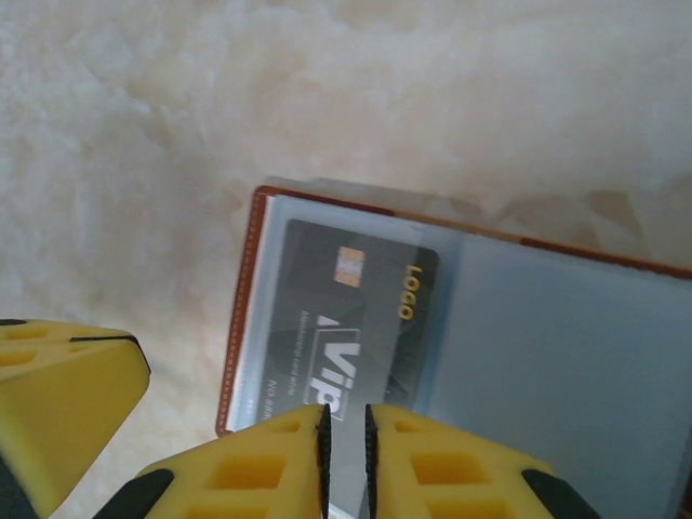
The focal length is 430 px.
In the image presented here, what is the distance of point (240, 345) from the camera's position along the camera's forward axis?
0.162 metres

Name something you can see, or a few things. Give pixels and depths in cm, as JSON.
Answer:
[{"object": "dark VIP card", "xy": [346, 325], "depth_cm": 13.0}, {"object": "card holder", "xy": [487, 336], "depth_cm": 10.7}]

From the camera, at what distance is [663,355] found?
0.087 metres

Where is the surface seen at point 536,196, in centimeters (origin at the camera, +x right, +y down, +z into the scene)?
(5.2, -1.8, 11.5)

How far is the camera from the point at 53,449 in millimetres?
95

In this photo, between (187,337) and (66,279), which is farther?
(66,279)

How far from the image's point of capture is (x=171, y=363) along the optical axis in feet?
0.651

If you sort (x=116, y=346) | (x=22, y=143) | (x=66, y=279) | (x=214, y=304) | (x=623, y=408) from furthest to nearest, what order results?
(x=22, y=143)
(x=66, y=279)
(x=214, y=304)
(x=116, y=346)
(x=623, y=408)

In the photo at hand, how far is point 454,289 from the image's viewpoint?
11.2cm

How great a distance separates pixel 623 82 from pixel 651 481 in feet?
0.301

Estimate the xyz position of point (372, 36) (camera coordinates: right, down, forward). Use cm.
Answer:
(0.9, -7.6, 14.0)

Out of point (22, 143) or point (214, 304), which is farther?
point (22, 143)

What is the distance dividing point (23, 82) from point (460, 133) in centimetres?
30.1

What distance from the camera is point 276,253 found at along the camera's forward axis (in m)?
0.145

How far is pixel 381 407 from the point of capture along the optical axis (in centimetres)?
8.7

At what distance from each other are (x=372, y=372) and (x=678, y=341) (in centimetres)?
7.4

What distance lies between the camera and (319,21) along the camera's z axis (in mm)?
152

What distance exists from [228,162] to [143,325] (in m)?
0.095
